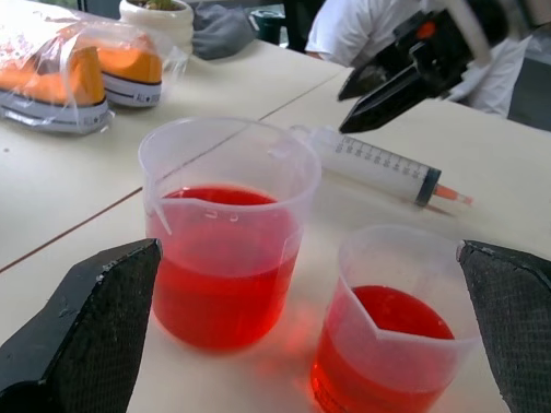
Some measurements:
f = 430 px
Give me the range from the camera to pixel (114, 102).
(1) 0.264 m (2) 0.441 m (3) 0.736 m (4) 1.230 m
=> (2) 0.441 m
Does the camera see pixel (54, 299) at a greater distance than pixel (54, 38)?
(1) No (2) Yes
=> (1) No
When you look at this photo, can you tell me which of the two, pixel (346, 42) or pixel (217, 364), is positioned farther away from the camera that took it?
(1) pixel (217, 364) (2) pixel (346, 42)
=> (2) pixel (346, 42)
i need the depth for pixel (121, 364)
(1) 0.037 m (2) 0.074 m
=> (2) 0.074 m
